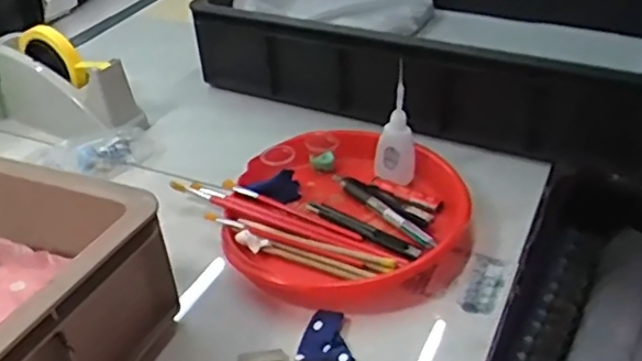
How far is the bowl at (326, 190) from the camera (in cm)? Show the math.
Edge pixels: (221, 229), (473, 227)
Physical size ~ 25.2 cm
Size in the image = sqrt((473 - 221)**2 + (229 - 227)**2) = 252 px
Focal length ~ 660 px
Depth = focal length * physical size / size in the image = 660 * 25.2 / 252 = 66.0 cm
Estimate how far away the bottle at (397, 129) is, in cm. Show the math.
Edge pixels: (400, 58), (400, 184)
Physical size ~ 13.3 cm
Size in the image = 184 - 58 = 126 px
Depth = focal length * physical size / size in the image = 660 * 13.3 / 126 = 69.7 cm
